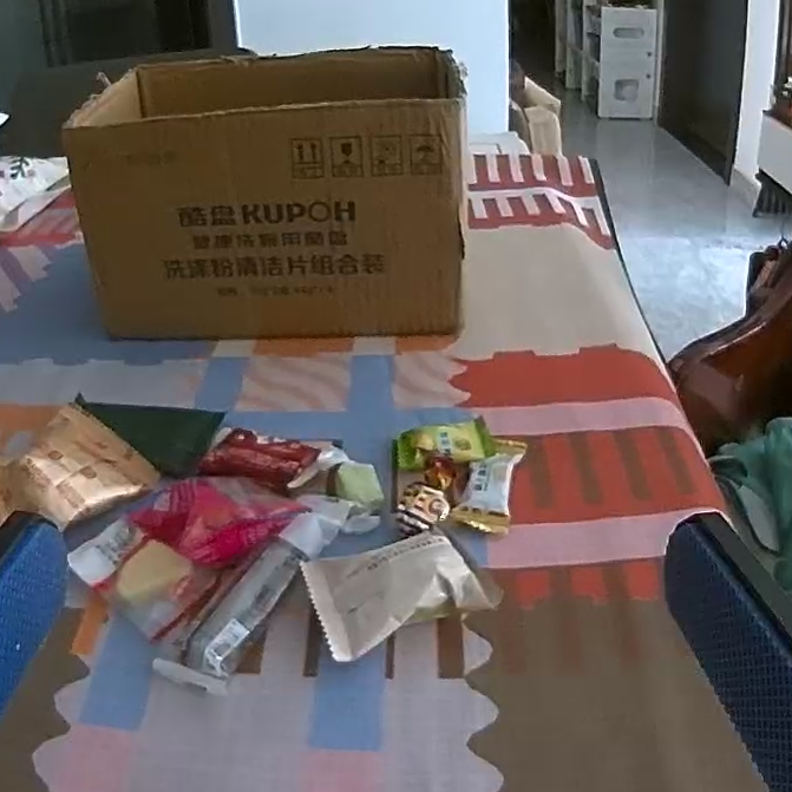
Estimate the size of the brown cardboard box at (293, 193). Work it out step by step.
Physical size ≈ 22.4 cm
Opposite edges: (74, 197), (464, 190)
Apparent size = √((464 - 74)² + (197 - 190)²) = 390 px
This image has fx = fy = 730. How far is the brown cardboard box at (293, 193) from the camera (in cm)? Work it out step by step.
Depth = focal length × physical size / apparent size = 730 × 22.4 / 390 = 41.9 cm
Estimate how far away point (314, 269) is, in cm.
42.0
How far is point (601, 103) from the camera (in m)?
3.525
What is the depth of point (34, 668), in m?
0.239
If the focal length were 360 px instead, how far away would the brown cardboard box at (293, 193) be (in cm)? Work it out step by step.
Depth = focal length × physical size / apparent size = 360 × 22.4 / 390 = 20.7 cm
